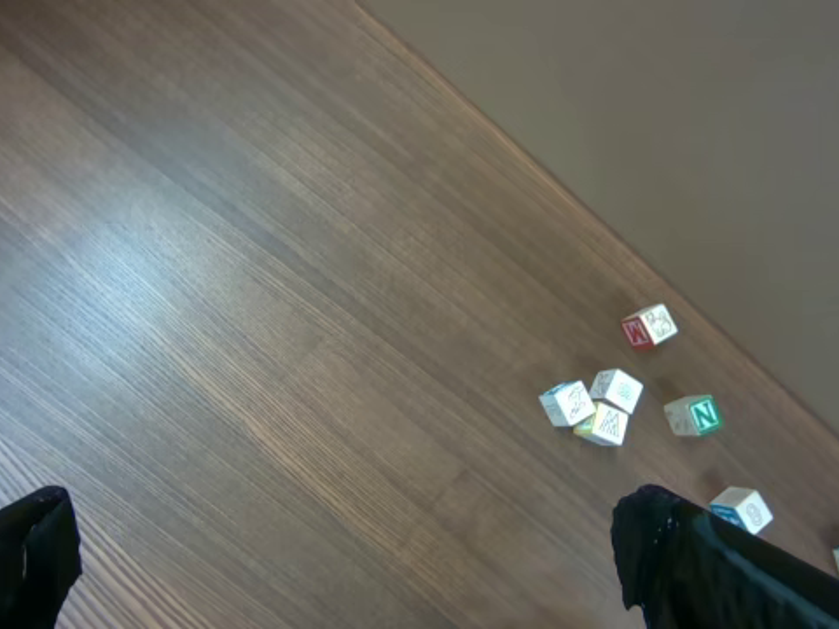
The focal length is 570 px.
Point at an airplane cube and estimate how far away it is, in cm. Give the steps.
Pixel: (617, 387)
Edge pixels: (595, 379), (638, 397)
Size in the image = √((638 - 595)² + (397 - 379)²) = 47 px
Physical size ≈ 4.1 cm
Depth = focal length · physical size / size in the image = 570 · 4.1 / 47 = 49.7 cm
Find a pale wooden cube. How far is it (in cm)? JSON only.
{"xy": [736, 505], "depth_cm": 50.4}
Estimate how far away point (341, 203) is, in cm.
51.9
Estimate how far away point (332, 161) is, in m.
0.53
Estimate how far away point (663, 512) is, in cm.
8.6
